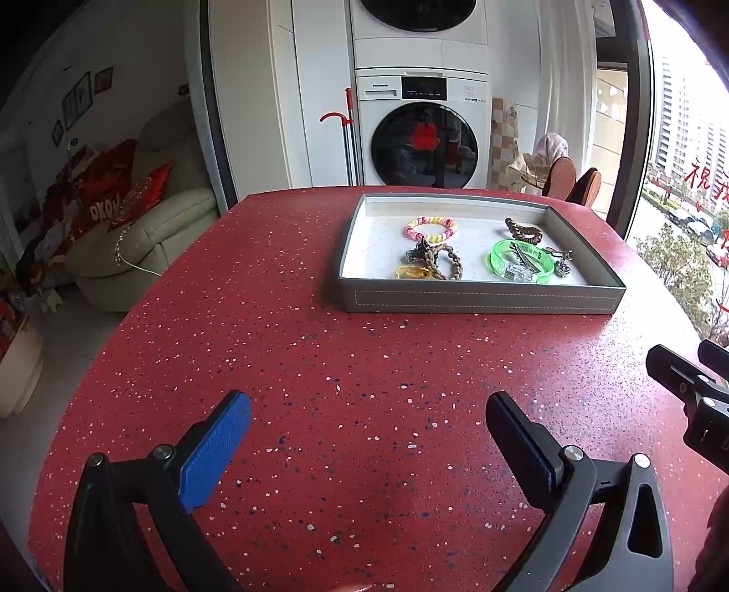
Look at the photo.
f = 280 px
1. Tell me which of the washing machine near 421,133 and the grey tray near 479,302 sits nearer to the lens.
grey tray
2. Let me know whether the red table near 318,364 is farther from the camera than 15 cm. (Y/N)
Y
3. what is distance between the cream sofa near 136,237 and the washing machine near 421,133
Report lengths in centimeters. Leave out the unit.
123.0
